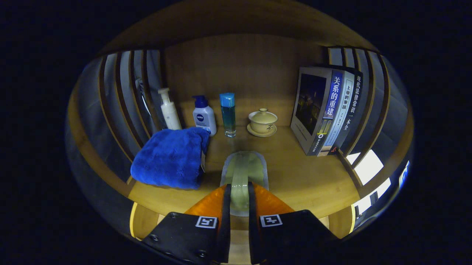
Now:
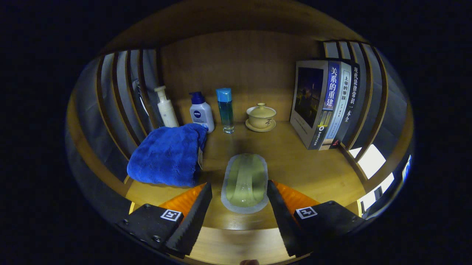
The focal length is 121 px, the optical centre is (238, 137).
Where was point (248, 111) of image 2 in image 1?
[250, 116]
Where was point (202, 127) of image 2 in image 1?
[205, 131]
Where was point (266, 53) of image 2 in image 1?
[270, 58]
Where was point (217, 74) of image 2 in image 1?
[220, 78]
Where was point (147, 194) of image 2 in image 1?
[150, 195]
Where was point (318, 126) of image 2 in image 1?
[317, 133]
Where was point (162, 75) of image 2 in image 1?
[165, 76]
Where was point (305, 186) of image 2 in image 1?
[301, 191]
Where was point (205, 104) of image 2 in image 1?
[208, 108]
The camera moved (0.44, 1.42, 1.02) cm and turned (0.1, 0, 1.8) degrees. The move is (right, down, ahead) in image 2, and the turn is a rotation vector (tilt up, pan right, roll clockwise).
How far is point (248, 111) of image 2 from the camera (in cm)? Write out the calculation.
Match in image 1: (250, 116)
Lens distortion: small
Without the rotation = (250, 116) rotated by (-0.1, 0, -1.8) degrees = (249, 116)
Shift in y = 116 − 111 = 5 px, too small to triangulate
Depth by eye ≈ 35.4 cm
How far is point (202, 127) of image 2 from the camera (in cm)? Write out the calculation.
Match in image 1: (205, 131)
Lens distortion: small
Without the rotation = (205, 131) rotated by (-0.1, 0, -1.8) degrees = (205, 132)
Shift in y = 132 − 127 = 5 px, too small to triangulate
Depth by eye ≈ 29.4 cm
